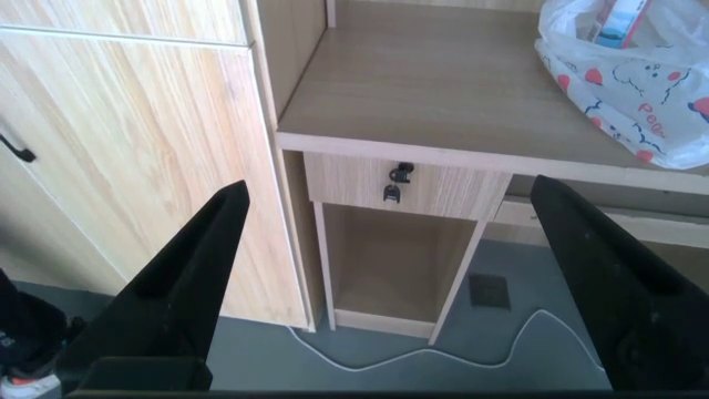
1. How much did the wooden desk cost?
I can't tell the desk's price from a photo.
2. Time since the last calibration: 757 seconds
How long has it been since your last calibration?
It has been 757 seconds since my last calibration.
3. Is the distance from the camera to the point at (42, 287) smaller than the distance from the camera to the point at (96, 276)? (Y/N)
N
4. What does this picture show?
It shows a wooden desk with a printed plastic bag on top, standing beside a pale wooden cabinet on a grey floor, seen between two black gripper fingers.
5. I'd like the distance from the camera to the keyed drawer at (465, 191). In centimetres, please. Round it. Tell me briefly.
The keyed drawer at (465, 191) sits about 50 centimeters away.
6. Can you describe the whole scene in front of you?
I see a light wooden desk with a small drawer and an open compartment beneath it, next to a pale wooden cabinet. A white plastic bag with a cartoon print sits on the desktop, and a white cable runs across the grey floor. My two black gripper fingers reach in from the sides of the view.
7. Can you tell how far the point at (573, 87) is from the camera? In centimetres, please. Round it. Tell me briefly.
Roughly 48 centimeters from the viewpoint.
